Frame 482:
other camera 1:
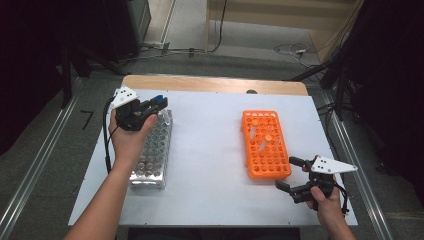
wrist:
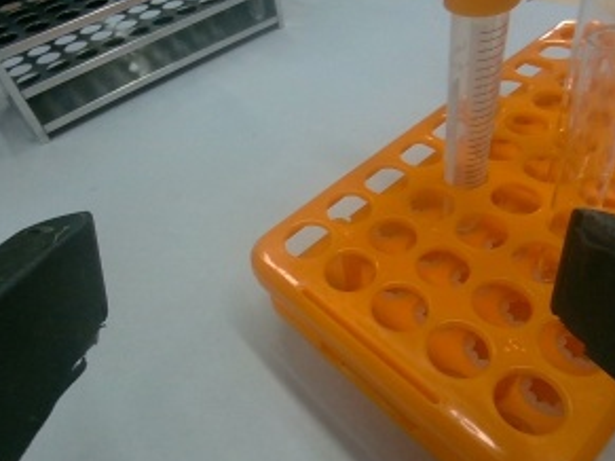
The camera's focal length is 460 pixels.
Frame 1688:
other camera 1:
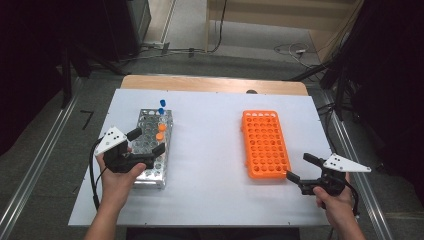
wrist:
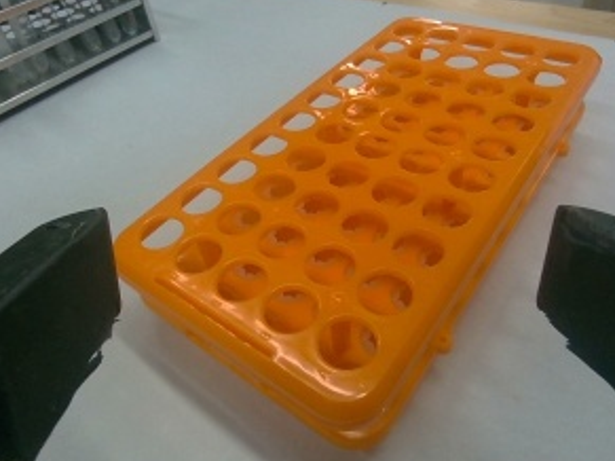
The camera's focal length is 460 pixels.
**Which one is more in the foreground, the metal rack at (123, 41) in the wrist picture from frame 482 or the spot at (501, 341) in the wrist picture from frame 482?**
spot at (501, 341) in the wrist picture from frame 482

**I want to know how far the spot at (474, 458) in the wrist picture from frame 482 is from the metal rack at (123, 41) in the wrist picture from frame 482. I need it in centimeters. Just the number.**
37.3

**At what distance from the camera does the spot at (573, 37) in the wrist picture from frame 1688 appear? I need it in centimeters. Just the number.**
36.0

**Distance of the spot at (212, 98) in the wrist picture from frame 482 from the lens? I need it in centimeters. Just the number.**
36.2

